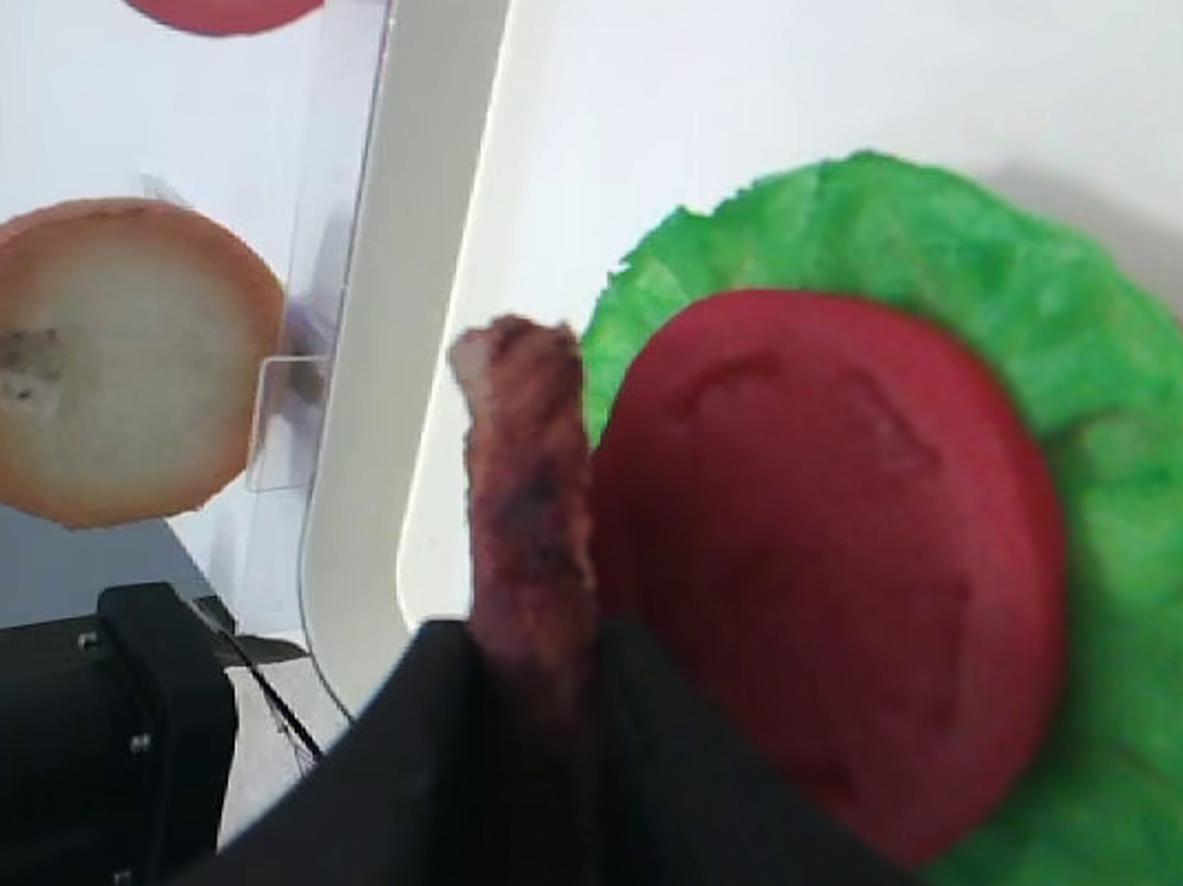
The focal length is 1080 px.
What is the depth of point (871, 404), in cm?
13.8
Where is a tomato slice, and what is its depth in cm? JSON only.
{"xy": [831, 523], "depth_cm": 14.4}
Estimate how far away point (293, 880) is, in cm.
6.9
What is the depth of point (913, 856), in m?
0.138
